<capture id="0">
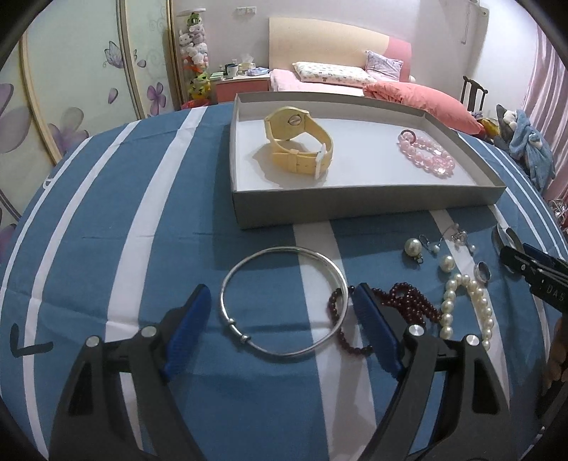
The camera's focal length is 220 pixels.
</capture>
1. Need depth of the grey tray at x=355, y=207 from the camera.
5.9 in.
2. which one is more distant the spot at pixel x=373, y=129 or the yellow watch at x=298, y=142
The spot at pixel x=373, y=129.
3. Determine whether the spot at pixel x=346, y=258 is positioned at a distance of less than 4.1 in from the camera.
Nope.
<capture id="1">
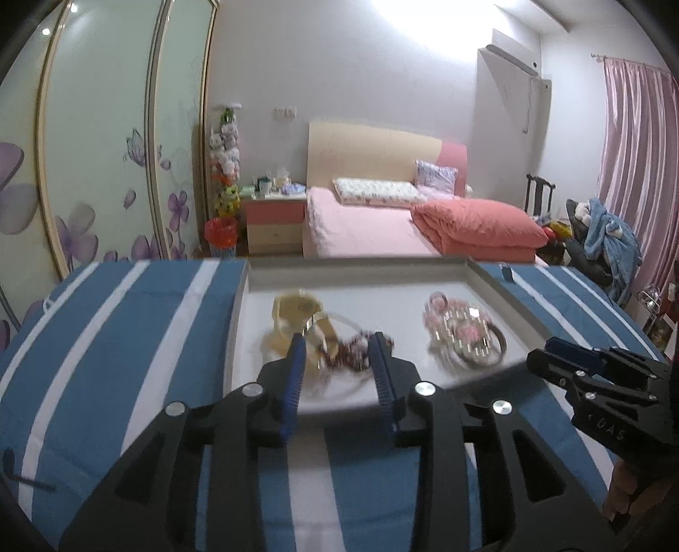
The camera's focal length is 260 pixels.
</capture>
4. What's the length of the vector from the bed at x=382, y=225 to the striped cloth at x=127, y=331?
54.6 in.
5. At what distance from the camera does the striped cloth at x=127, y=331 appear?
8.5 in.
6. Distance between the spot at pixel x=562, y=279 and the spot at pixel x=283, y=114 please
82.5 in.
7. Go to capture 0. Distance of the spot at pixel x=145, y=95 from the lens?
41.3 in.
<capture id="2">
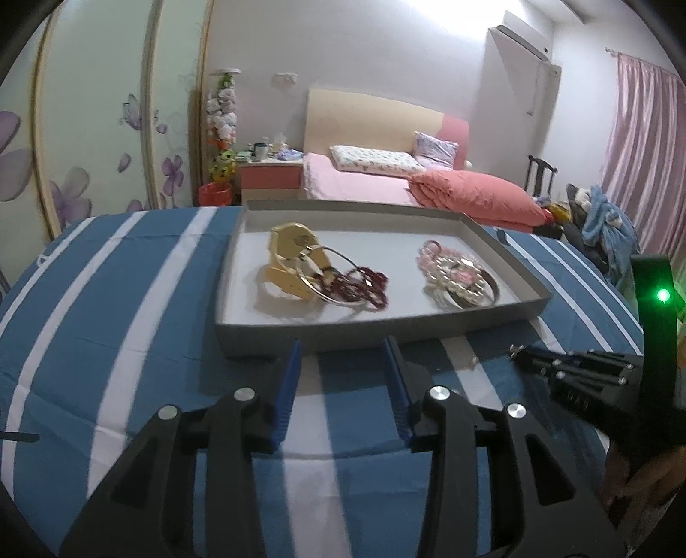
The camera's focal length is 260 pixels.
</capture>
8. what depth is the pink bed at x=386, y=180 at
64.1 in.
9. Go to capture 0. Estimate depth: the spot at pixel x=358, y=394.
3.4 in.
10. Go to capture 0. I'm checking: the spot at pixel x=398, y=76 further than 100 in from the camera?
Nope.
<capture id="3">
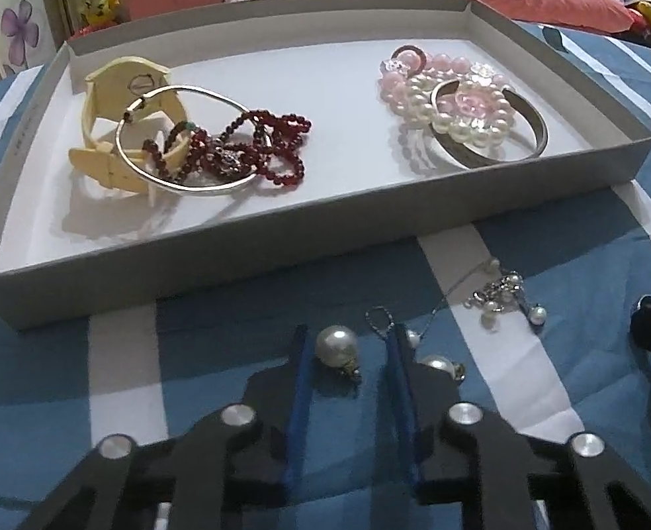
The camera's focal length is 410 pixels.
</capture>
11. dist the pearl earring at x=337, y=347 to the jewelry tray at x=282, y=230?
1.6 in.
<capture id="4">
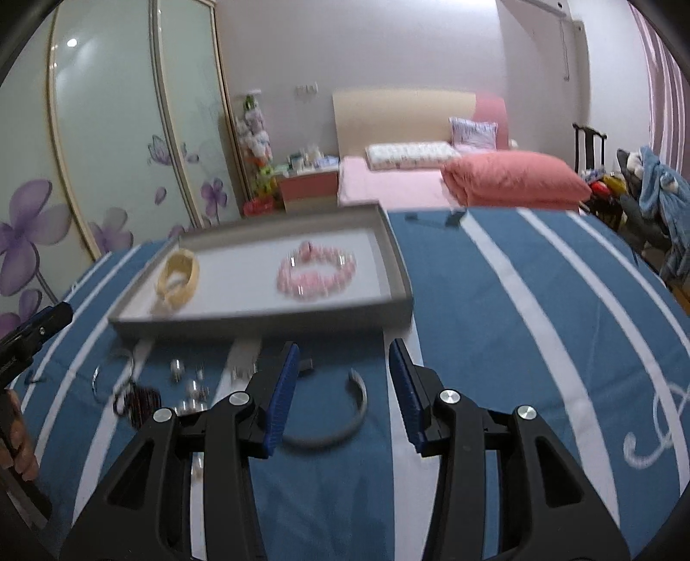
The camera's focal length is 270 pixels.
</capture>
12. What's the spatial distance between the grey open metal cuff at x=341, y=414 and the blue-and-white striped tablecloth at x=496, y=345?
5.2 in.
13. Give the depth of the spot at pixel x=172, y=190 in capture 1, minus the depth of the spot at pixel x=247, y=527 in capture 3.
48.7 in.
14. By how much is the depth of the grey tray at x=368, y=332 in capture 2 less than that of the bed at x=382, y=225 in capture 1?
50.8 in.
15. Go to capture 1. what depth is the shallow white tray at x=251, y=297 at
11.5 in.
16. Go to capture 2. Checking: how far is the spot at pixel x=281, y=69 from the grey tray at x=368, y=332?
86.5 in.
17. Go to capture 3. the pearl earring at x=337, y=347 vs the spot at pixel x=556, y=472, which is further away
The pearl earring at x=337, y=347.
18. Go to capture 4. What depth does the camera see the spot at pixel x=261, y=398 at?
3.1 in.
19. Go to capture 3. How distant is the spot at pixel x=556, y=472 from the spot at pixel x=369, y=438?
2.4 in.
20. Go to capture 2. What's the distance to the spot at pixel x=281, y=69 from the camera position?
59.8 in.
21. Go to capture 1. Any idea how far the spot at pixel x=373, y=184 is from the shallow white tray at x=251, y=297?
72.5 in.
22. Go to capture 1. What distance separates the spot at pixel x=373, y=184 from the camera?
76.1 in.
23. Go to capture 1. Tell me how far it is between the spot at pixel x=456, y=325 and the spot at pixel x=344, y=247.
37.4 in.
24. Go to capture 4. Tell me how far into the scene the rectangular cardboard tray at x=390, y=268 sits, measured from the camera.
11.0 in.
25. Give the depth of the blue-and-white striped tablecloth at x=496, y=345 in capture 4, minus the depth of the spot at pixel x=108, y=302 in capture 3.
2.2 in.
